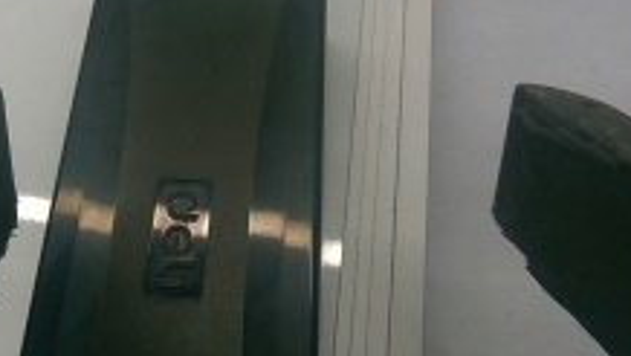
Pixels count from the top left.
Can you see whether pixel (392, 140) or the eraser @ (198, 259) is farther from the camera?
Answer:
Pixel (392, 140) is the more distant one.
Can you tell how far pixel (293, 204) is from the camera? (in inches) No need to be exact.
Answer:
I'd estimate 5 in.
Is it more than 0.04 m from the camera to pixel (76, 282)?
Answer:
yes
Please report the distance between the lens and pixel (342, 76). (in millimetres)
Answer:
Roughly 159 mm.
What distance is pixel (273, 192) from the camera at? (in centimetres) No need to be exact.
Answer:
Depth: 12 cm.
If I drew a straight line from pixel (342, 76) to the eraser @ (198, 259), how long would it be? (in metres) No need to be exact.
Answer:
Straight line: 0.07 m.
